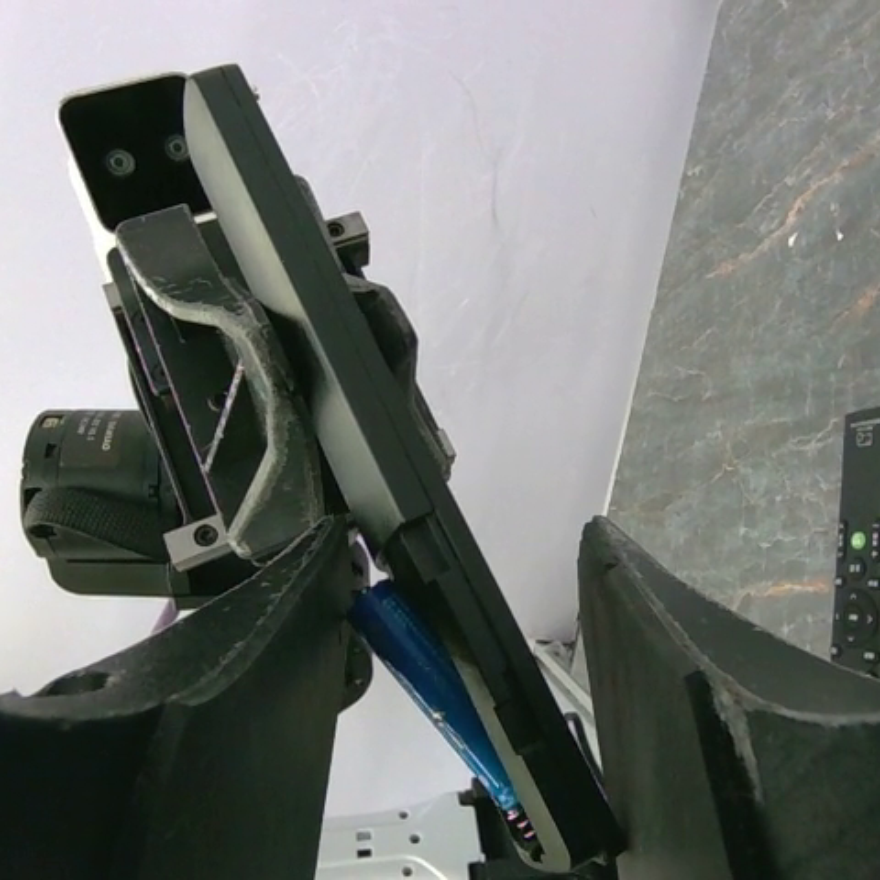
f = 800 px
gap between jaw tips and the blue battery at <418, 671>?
about 2.8 cm
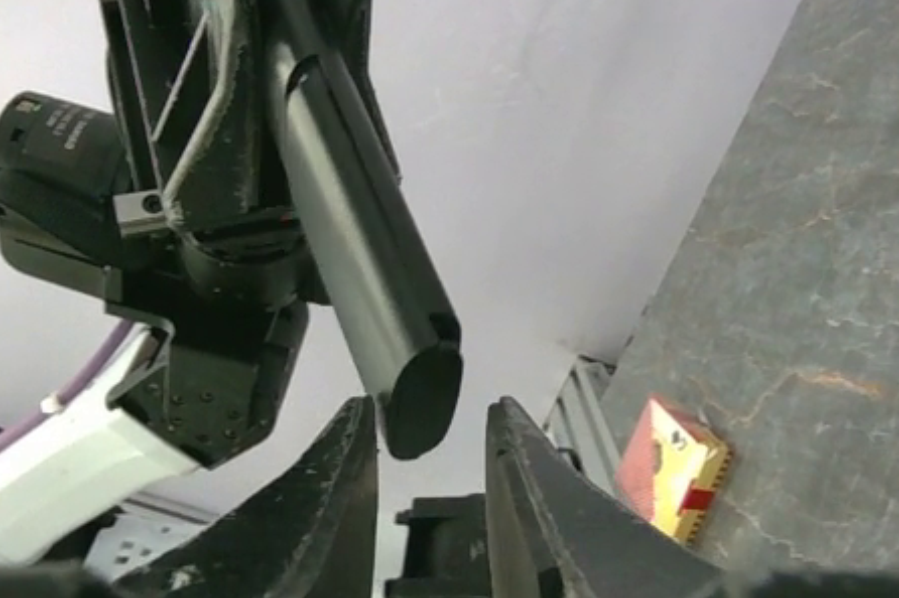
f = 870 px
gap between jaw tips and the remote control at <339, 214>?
about 3.7 cm
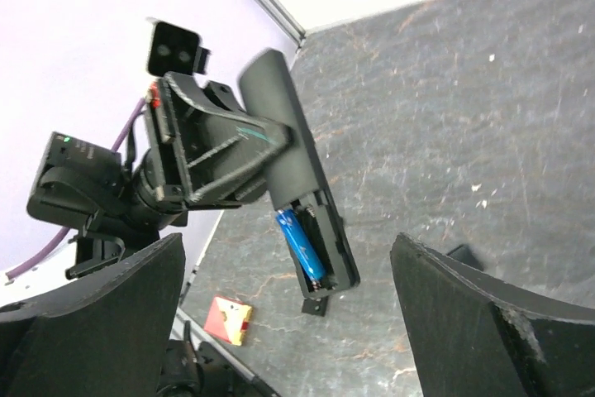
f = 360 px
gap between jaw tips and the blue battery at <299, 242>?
about 5.2 cm
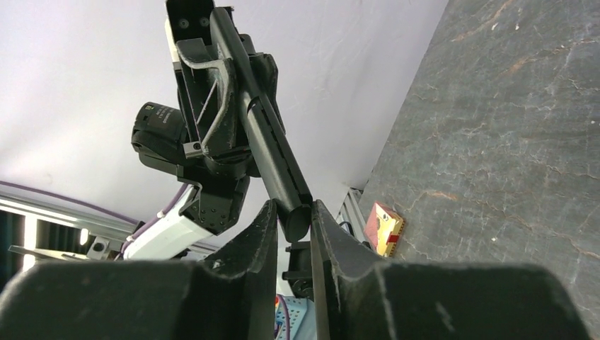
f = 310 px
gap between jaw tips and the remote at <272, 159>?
about 2.5 cm
